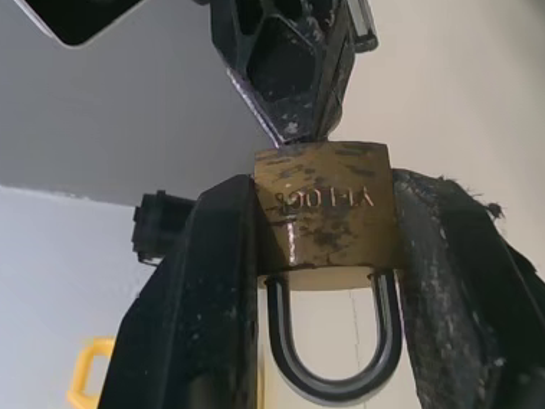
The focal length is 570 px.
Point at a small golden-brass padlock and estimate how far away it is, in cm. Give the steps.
Location: (327, 200)
Endpoints: (267, 218), (396, 212)
Apparent size = √((396 - 267)² + (218 - 212)²) = 129 px
Physical size ≈ 2.1 cm
Depth = focal length × physical size / apparent size = 570 × 2.1 / 129 = 9.3 cm
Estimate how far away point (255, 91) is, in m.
0.111
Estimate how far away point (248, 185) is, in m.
0.096
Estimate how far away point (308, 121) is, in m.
0.108
